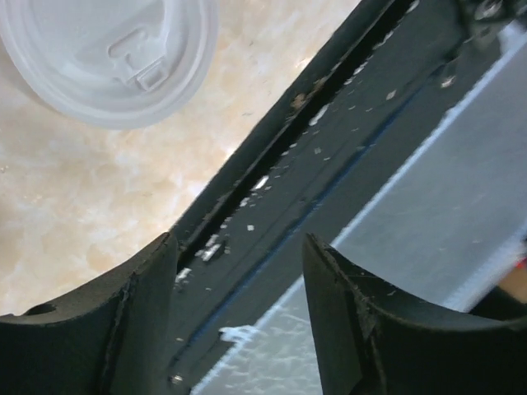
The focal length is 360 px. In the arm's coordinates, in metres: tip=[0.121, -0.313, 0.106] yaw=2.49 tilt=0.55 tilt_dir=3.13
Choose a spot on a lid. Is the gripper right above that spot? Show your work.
Lid: at (113, 57)
Spot straight below the gripper: (172, 158)
Offset right in the image ≈ -0.026 m
Offset up in the image ≈ 0.062 m
Image right, in the arm's axes = (cos(yaw), sin(yaw)) = (cos(2.49), sin(2.49)) = (-0.795, 0.606)
Image up, in the arm's axes = (-sin(yaw), cos(yaw)) = (-0.606, -0.795)
Move = offset right × image right + offset up × image up = -0.026 × (-0.795, 0.606) + 0.062 × (-0.606, -0.795) = (-0.017, -0.065) m
New position = tip + move = (0.121, -0.313) + (-0.017, -0.065) = (0.104, -0.378) m
Length of the move = √((-0.017)² + (-0.065)²) = 0.067 m
Lined up (within 0.02 m)? 0.067 ≥ 0.02, so no
